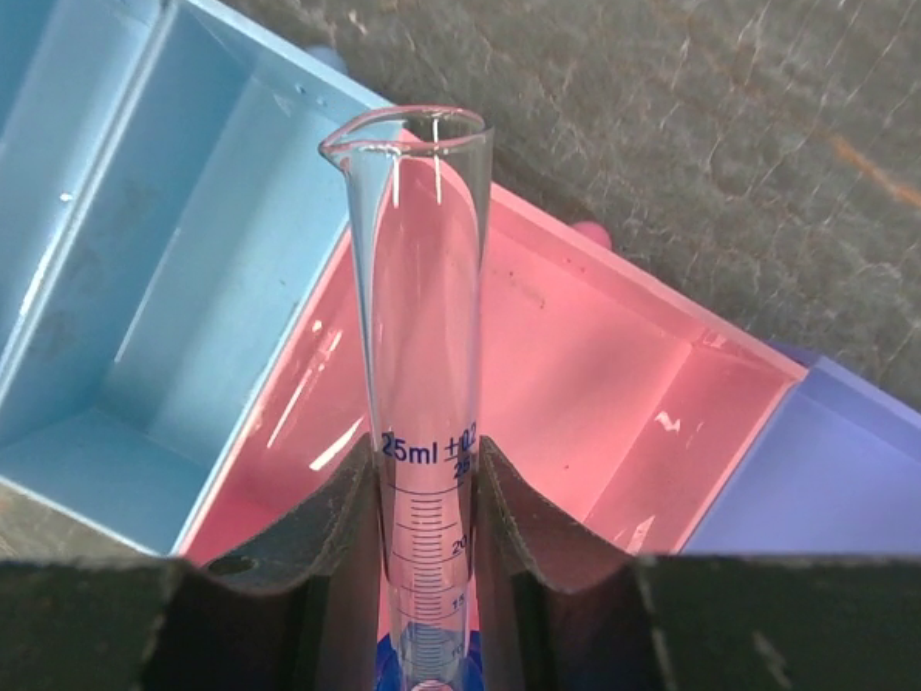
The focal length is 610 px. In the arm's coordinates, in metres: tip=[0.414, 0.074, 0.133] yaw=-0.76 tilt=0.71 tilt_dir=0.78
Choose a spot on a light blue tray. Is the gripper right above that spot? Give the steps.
Light blue tray: at (207, 220)
Where the gripper would land: (428, 449)
Error right in the picture ≈ -0.088 m
Error up in the picture ≈ 0.064 m
Picture right, in the arm's axes = (cos(yaw), sin(yaw)) = (cos(-0.76), sin(-0.76)) = (0.725, -0.689)
Picture up, in the arm's axes = (-sin(yaw), cos(yaw)) = (0.689, 0.725)
Move = error right × picture right + error up × picture up = -0.088 × (0.725, -0.689) + 0.064 × (0.689, 0.725) = (-0.020, 0.107) m
Goal = tip + move = (0.414, 0.074) + (-0.020, 0.107) = (0.394, 0.181) m
Distance to move = √((-0.020)² + 0.107²) = 0.109 m
Lined up (within 0.02 m)? 0.109 ≥ 0.02, so no
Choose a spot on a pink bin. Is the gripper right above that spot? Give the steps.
Pink bin: at (626, 398)
Where the gripper would land: (428, 449)
Error right in the picture ≈ 0.090 m
Error up in the picture ≈ -0.013 m (measured in the arm's xy plane; from this camera angle, the point appears above the landing spot)
Picture right, in the arm's axes = (cos(yaw), sin(yaw)) = (cos(-0.76), sin(-0.76)) = (0.725, -0.689)
Picture up, in the arm's axes = (-sin(yaw), cos(yaw)) = (0.689, 0.725)
Move = error right × picture right + error up × picture up = 0.090 × (0.725, -0.689) + (-0.013) × (0.689, 0.725) = (0.056, -0.071) m
Goal = tip + move = (0.414, 0.074) + (0.056, -0.071) = (0.470, 0.003) m
Distance to move = √(0.056² + (-0.071)²) = 0.090 m
Lined up (within 0.02 m)? 0.090 ≥ 0.02, so no
